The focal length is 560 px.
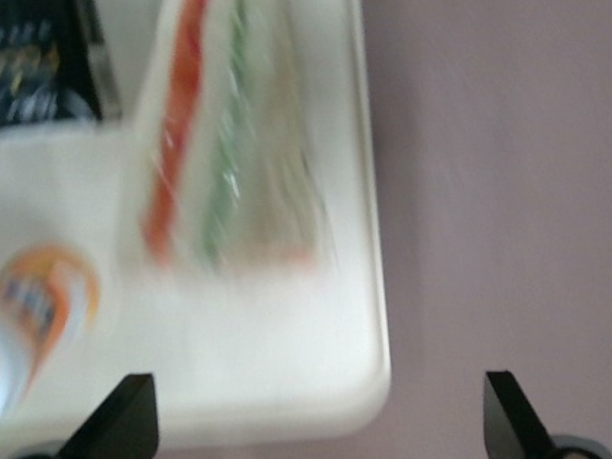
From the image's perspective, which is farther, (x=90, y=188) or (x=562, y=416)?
(x=562, y=416)

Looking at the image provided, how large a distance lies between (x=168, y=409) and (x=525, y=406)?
243 millimetres

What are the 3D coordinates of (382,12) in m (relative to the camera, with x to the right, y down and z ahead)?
(0.036, -0.101, 0.251)

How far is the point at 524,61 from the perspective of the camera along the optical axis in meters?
0.252

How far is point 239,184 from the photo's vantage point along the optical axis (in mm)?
231

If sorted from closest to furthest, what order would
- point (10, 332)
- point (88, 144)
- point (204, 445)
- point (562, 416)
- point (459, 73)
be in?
point (10, 332) → point (459, 73) → point (88, 144) → point (562, 416) → point (204, 445)

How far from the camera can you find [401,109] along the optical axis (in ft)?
0.867

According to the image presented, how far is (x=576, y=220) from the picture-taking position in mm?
274

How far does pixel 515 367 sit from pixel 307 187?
5.96 inches

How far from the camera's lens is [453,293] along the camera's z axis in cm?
29.1

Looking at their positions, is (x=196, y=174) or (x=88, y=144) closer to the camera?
(x=196, y=174)

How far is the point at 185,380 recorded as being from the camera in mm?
313

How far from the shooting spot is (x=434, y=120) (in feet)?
0.868

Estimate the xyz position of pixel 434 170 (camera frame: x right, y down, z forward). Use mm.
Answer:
(64, -30, 272)

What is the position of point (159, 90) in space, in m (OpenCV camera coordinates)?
(-0.059, -0.057, 0.229)

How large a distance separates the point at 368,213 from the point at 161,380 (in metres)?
0.144

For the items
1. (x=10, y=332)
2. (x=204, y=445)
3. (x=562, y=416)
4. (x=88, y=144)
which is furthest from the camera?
(x=204, y=445)

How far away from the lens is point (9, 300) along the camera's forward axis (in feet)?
0.780

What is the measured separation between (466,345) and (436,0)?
0.586 feet

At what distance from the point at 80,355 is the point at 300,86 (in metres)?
0.184

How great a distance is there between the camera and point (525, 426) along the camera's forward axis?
4.31 inches

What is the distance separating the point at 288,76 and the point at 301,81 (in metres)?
0.014

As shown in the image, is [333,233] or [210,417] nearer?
[333,233]
